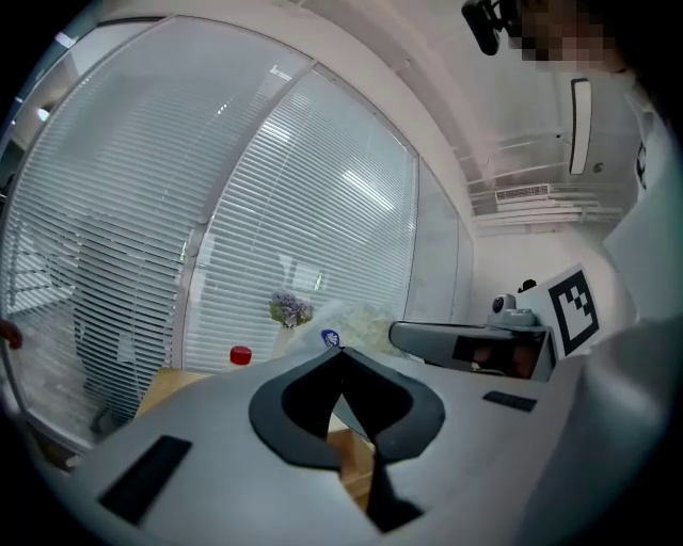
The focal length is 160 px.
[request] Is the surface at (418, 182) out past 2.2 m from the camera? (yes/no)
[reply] no
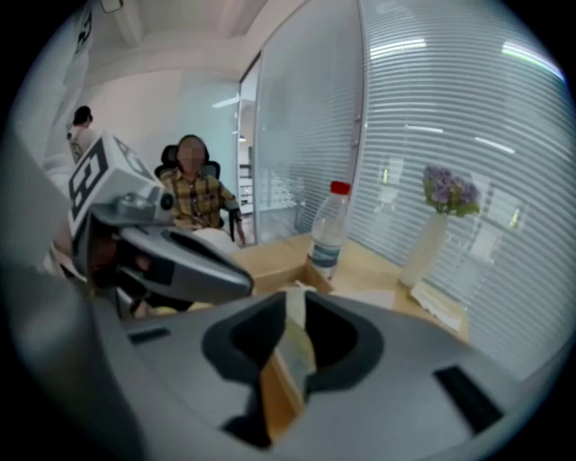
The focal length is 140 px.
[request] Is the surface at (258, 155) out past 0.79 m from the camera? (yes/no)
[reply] yes
